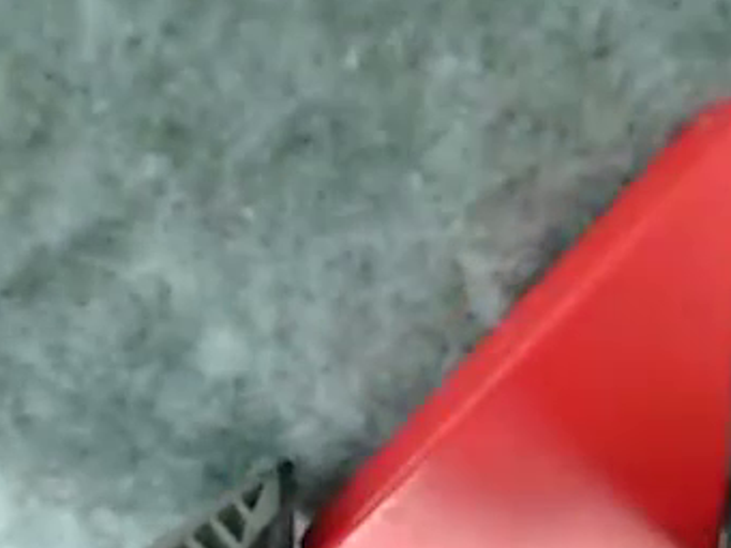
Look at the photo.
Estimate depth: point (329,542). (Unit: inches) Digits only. 4.0
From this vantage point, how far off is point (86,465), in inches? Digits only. 4.1
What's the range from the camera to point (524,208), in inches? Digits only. 3.7
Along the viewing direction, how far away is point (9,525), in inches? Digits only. 4.2
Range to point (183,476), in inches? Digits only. 4.1
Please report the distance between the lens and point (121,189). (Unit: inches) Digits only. 3.6
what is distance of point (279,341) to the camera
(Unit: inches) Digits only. 3.9
